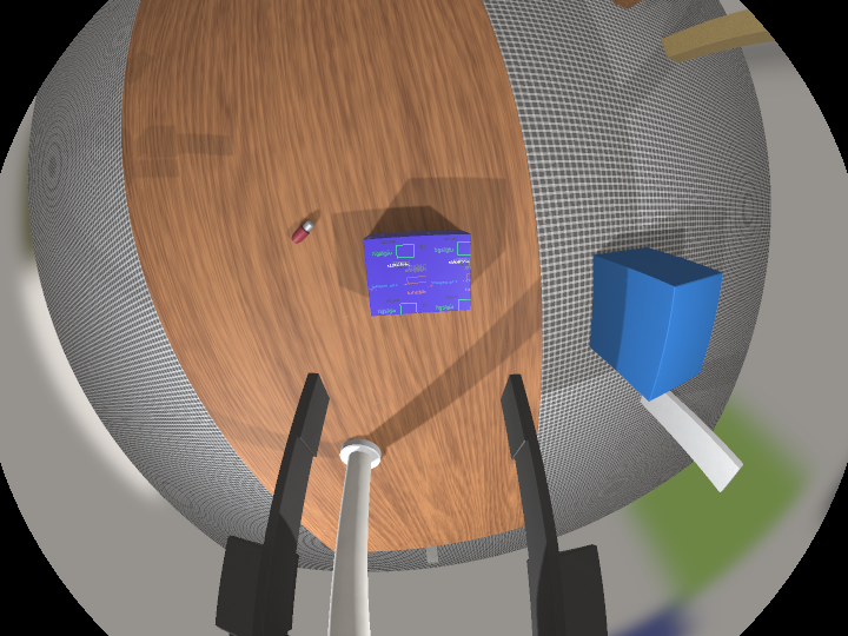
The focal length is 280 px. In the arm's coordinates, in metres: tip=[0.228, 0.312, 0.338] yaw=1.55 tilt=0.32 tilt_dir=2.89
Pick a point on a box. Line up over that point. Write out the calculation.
Box: pixel (418, 271)
Spot straight below the gripper: (406, 271)
Offset right in the image ~ 0.016 m
Offset up in the image ~ -0.001 m
Image right, in the arm's axes = (cos(yaw), sin(yaw)) = (cos(1.55), sin(1.55)) = (0.021, 1.000)
Image up, in the arm's axes = (-sin(yaw), cos(yaw)) = (-1.000, 0.021)
Move = offset right * image right + offset up * image up = 0.016 * (0.021, 1.000) + (-0.001) * (-1.000, 0.021) = (0.001, 0.016) m
Target = tip + move = (0.228, 0.312) + (0.001, 0.016) = (0.229, 0.328) m
Length of the move = sqrt(0.001**2 + 0.016**2) = 0.016 m
Already lined up (within 0.02 m)? 0.016 < 0.02, so yes
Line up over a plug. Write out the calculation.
Plug: pixel (302, 232)
Spot straight below the gripper: (406, 271)
Offset right in the image ~ -0.150 m
Offset up in the image ~ 0.054 m
Image right, in the arm's axes = (cos(yaw), sin(yaw)) = (cos(1.55), sin(1.55)) = (0.021, 1.000)
Image up, in the arm's axes = (-sin(yaw), cos(yaw)) = (-1.000, 0.021)
Move = offset right * image right + offset up * image up = -0.150 * (0.021, 1.000) + 0.054 * (-1.000, 0.021) = (-0.057, -0.149) m
Target = tip + move = (0.228, 0.312) + (-0.057, -0.149) = (0.171, 0.163) m
Length of the move = sqrt((-0.057)**2 + (-0.149)**2) = 0.160 m
Already lined up (within 0.02 m)? 0.160 >= 0.02, so no
